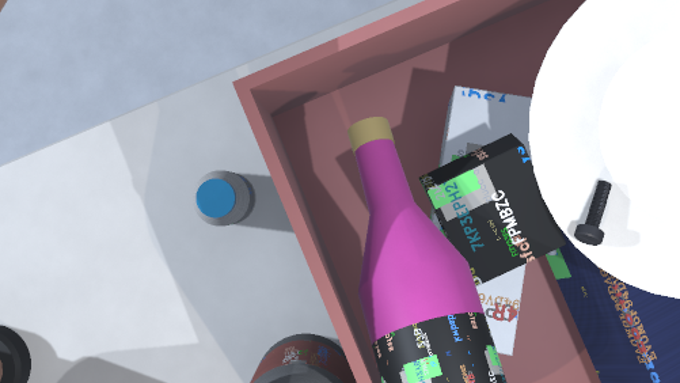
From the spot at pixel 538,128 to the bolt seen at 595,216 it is 72 mm.
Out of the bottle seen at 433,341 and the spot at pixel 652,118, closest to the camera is the bottle seen at 433,341.
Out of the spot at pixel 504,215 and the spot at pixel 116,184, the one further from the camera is the spot at pixel 116,184.
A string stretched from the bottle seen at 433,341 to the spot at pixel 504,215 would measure 136 mm.
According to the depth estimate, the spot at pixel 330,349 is 798 mm from the camera.
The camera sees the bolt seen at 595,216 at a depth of 691 mm.
